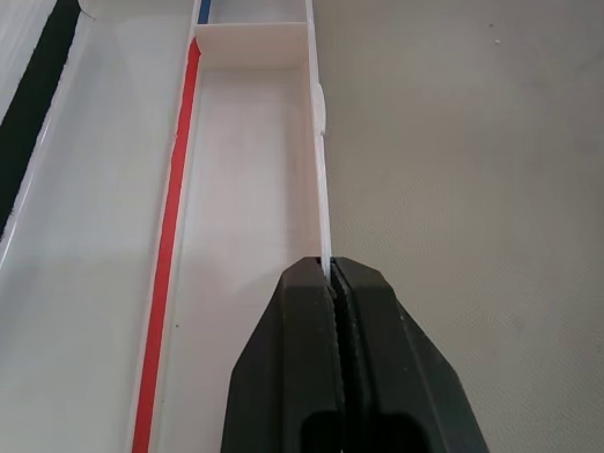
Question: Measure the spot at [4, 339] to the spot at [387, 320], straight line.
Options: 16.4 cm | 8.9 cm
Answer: 8.9 cm

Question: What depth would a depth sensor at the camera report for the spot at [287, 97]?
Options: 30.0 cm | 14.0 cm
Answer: 14.0 cm

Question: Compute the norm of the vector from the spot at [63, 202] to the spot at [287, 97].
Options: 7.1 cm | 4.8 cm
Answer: 7.1 cm

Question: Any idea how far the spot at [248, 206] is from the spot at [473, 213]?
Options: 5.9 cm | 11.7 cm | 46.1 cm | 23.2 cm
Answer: 5.9 cm

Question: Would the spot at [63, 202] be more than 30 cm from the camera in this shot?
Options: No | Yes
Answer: No

